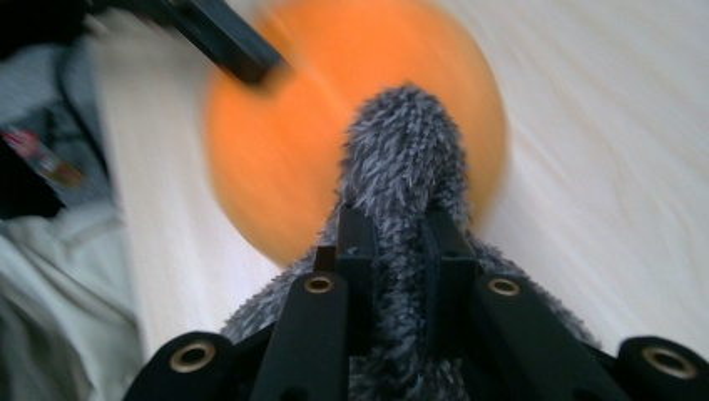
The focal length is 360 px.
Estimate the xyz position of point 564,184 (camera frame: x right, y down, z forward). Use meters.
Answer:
(0.109, -0.008, 0.187)

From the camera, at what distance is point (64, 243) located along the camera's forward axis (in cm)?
31.2

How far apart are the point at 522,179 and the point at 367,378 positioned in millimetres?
152

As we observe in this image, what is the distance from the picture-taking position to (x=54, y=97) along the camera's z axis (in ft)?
4.146

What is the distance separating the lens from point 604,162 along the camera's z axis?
0.626ft

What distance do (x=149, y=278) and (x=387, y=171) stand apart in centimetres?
15.3

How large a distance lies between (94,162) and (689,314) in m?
1.352

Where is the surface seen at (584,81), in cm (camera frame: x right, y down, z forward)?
(13.9, -7.2, 21.8)

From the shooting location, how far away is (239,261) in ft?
0.603

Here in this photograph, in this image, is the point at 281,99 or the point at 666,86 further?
the point at 666,86

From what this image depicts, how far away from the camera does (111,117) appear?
0.788 feet

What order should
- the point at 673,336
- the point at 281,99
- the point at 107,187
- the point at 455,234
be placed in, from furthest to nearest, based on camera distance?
the point at 107,187 → the point at 673,336 → the point at 281,99 → the point at 455,234

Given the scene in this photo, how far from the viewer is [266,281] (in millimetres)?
178

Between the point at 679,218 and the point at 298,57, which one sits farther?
the point at 679,218

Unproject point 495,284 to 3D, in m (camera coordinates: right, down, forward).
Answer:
(0.027, 0.016, 0.070)

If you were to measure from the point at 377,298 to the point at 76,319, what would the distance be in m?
0.281

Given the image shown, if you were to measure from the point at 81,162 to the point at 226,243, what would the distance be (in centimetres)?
121.5

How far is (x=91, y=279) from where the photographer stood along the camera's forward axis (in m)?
0.288

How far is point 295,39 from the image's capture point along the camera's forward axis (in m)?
0.121

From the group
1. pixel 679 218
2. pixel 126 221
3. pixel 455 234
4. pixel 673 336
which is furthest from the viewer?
pixel 126 221

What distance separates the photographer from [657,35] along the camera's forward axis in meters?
0.229

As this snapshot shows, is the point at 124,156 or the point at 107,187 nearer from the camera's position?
the point at 124,156

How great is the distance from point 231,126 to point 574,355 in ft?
0.389
